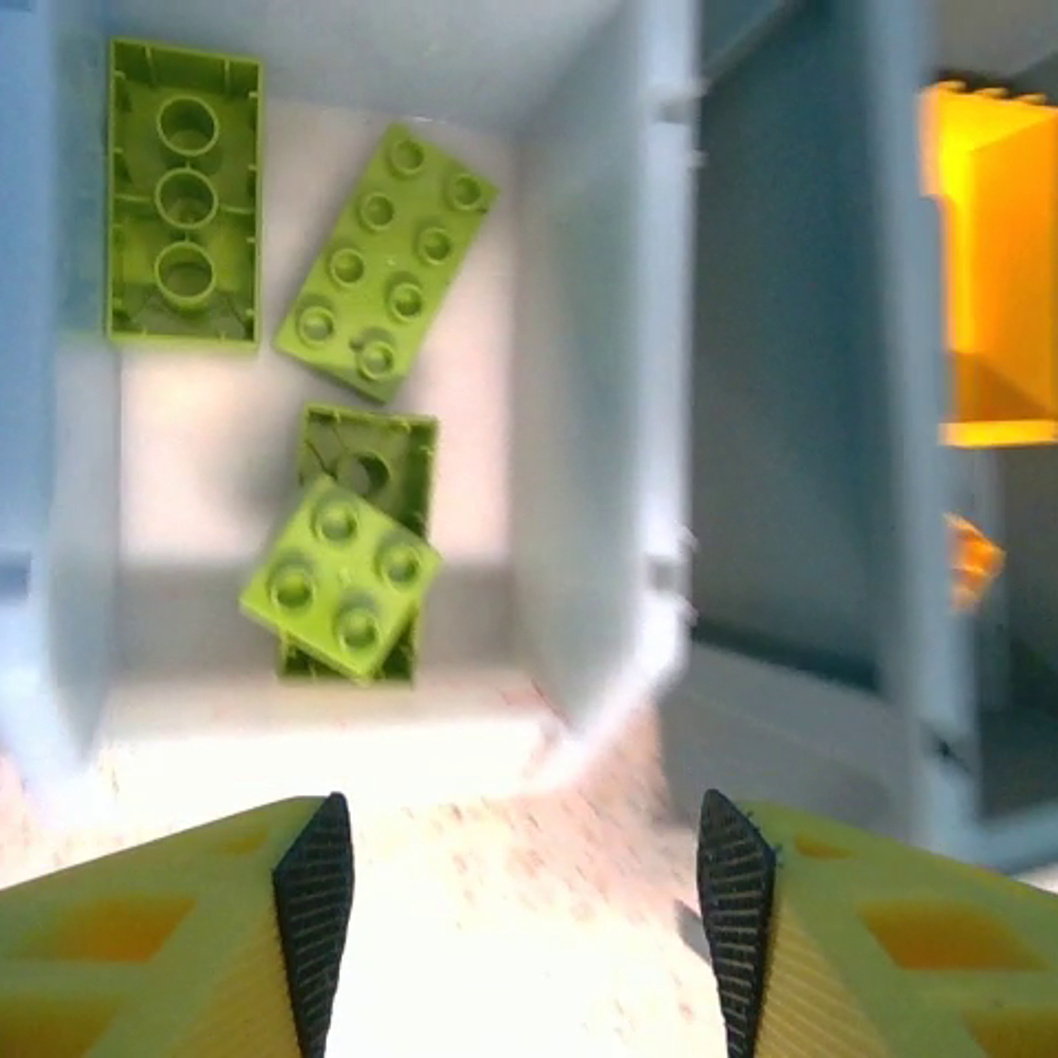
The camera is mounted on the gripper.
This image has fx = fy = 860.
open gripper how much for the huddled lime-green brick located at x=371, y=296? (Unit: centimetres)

3.0 cm

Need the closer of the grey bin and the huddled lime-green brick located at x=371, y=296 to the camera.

the huddled lime-green brick

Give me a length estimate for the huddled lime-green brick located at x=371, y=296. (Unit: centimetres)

6.3 cm

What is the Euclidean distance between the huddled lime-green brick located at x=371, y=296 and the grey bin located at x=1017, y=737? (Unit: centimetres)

23.6 cm

